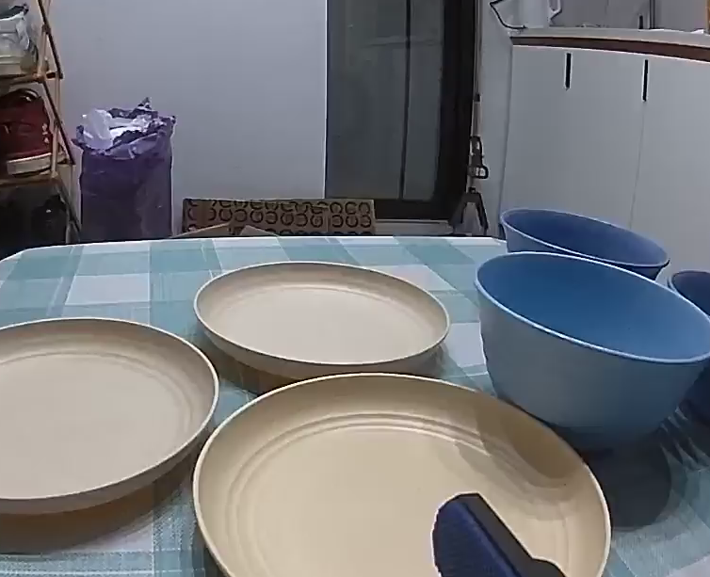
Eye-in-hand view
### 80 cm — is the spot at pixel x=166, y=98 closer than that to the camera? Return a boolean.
False

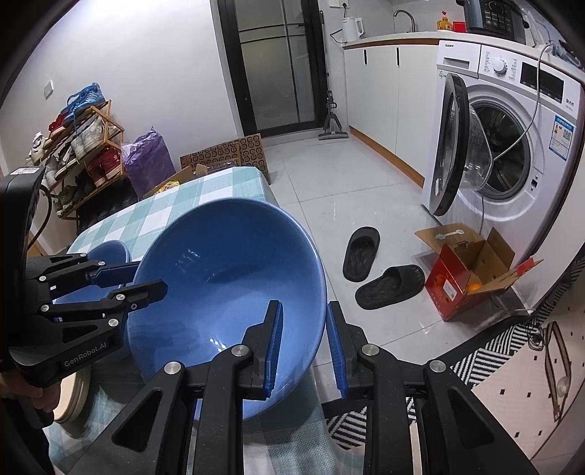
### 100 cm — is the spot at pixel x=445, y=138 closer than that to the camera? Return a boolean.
True

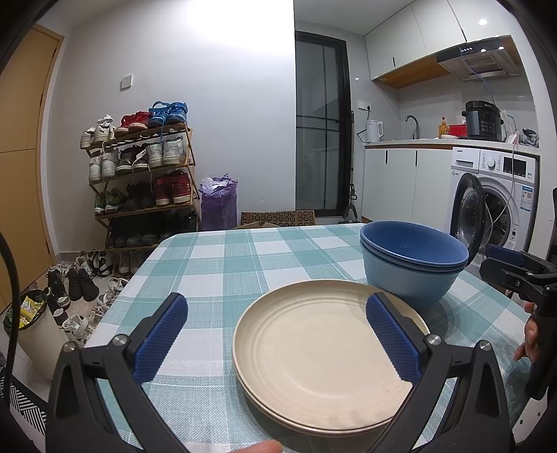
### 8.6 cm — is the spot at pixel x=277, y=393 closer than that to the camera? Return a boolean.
False

